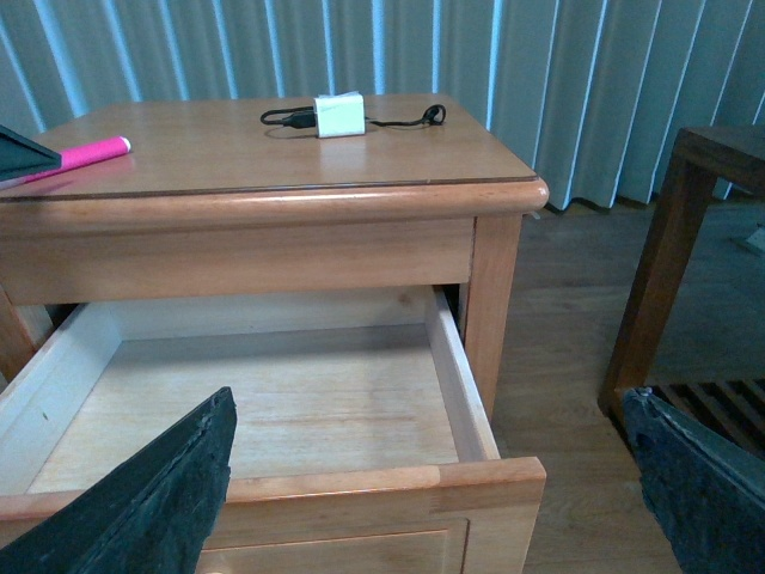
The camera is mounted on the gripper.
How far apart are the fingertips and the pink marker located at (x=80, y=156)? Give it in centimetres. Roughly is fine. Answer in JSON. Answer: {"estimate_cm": 43}
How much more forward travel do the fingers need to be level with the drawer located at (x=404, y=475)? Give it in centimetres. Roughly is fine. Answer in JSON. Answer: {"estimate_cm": 9}
